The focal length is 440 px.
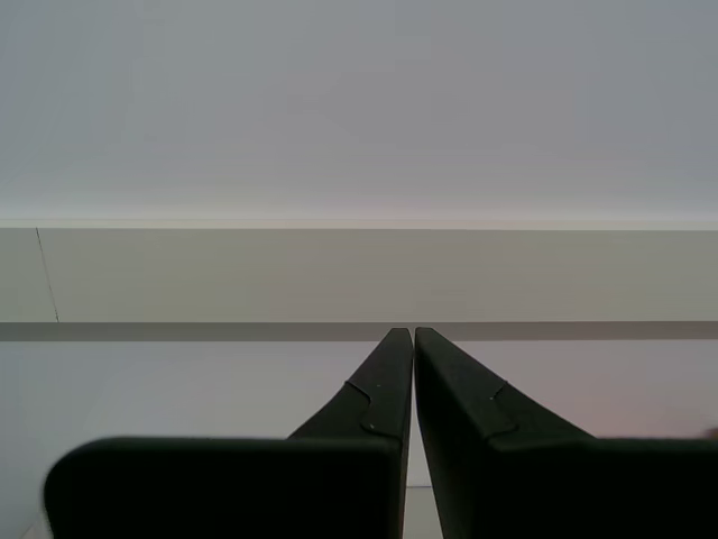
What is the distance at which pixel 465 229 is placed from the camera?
18.10 inches

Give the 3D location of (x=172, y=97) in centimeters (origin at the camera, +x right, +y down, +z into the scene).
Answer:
(-18.6, -17.0, 43.5)

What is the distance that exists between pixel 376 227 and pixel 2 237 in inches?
15.26

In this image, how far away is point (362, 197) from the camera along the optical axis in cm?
47.5

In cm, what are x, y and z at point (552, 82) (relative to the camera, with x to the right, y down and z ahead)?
(19.6, -18.8, 44.3)

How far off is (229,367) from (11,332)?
25.8 centimetres

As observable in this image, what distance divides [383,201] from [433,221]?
0.060 meters

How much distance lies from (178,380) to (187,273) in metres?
0.157

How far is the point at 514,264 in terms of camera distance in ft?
1.562

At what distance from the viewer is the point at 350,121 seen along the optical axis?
44.9 cm

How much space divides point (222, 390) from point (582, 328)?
453 mm

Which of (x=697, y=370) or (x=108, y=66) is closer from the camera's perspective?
(x=108, y=66)

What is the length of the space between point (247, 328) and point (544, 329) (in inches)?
14.17

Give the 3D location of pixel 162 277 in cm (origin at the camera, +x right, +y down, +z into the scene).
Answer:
(-21.1, 1.0, 47.2)

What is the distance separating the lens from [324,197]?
47.3 cm

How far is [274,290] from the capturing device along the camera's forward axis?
478 mm

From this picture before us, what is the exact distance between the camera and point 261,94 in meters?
0.437

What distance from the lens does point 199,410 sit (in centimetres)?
55.9

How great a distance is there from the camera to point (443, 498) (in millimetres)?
78
